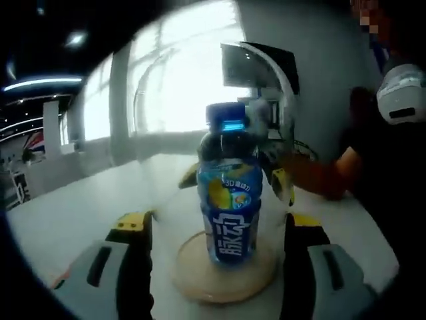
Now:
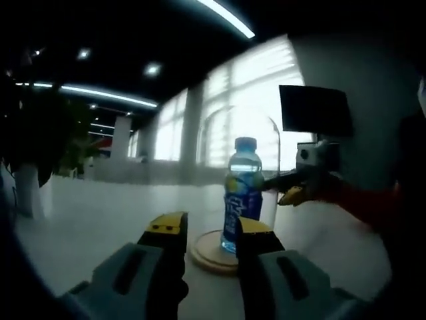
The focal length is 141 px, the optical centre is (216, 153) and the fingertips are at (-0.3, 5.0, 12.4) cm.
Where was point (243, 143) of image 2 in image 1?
[225, 114]
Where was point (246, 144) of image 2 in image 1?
[230, 116]
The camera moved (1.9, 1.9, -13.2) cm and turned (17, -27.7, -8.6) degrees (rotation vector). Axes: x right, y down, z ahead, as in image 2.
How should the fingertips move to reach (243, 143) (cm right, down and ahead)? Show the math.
Match in image 1: (225, 114)
Lens distortion: small
With the camera's turn undone = (225, 114) rotated by (-17, 27.7, 8.6) degrees = (304, 162)
Parallax in x = 304 - 243 = 61 px
Pixels from centre = 304 - 216 = 88 px
Depth = (focal length * move right - pixels from centre * move ahead) / parallax = (141 * 1.9 - 88 * (-13.2)) / 61 = (267.9 - (-1161.6)) / 61 = 1429.5 / 61 = 23.4 cm
Right of the camera: about 4.6 cm
Down from the camera: about -1.8 cm
From the fingertips = (right, down, depth) - fingertips = (4.6, -1.8, 23.4) - (-0.3, 5.0, 12.4) = (4.9, -6.8, 11.0) cm
Between the fingers? no
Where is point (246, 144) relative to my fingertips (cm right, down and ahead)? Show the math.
Match in image 1: (230, 116)
Lens distortion: small
With the camera's turn undone = (230, 116) rotated by (-17, 27.7, 8.6) degrees = (311, 165)
Parallax in x = 311 - 246 = 65 px
Pixels from centre = 311 - 216 = 95 px
Depth = (focal length * move right - pixels from centre * move ahead) / parallax = (141 * 1.9 - 95 * (-13.2)) / 65 = (267.9 - (-1254)) / 65 = 1521.9 / 65 = 23.4 cm
Right of the camera: about 5.1 cm
Down from the camera: about -1.6 cm
From the fingertips = (right, down, depth) - fingertips = (5.1, -1.6, 23.4) - (-0.3, 5.0, 12.4) = (5.4, -6.6, 11.0) cm
Between the fingers? no
